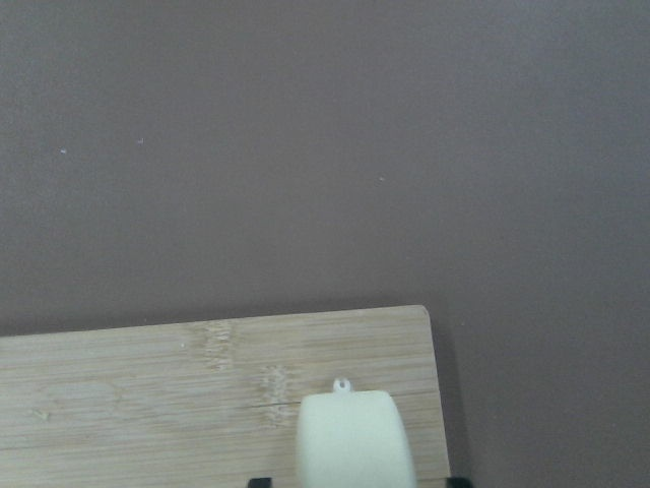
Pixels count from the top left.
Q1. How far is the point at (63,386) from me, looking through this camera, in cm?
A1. Close to 18.2cm.

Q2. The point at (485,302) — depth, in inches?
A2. Roughly 8.3in from the viewpoint.

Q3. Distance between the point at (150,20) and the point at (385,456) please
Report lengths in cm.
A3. Approximately 22.9cm.

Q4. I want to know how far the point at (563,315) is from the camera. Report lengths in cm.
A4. Somewhere near 21.0cm.

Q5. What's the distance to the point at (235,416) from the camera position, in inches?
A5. 7.1in.

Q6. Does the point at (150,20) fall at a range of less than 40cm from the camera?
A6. Yes.

